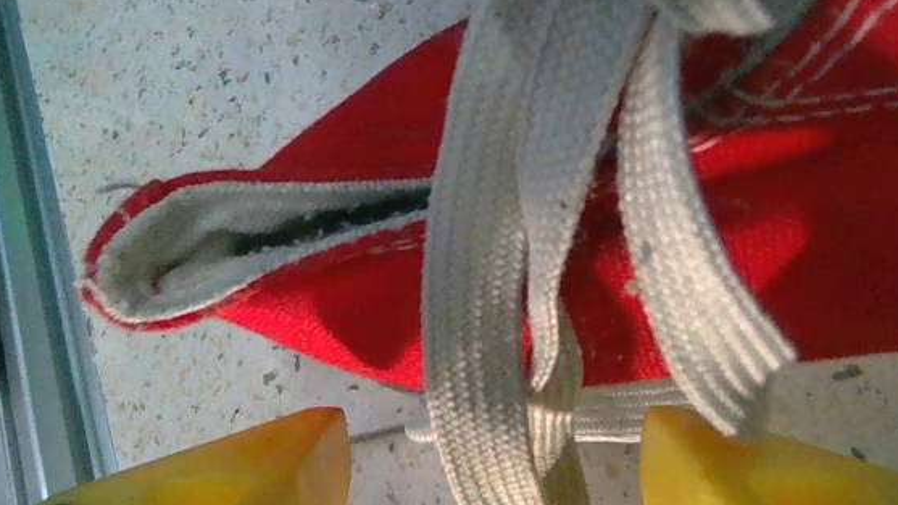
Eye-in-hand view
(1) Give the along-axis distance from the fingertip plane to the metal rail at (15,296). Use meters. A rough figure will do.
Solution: 0.12 meters
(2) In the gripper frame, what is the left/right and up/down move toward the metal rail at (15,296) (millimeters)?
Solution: left: 170 millimeters, then down: 56 millimeters
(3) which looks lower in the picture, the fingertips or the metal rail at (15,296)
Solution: the fingertips
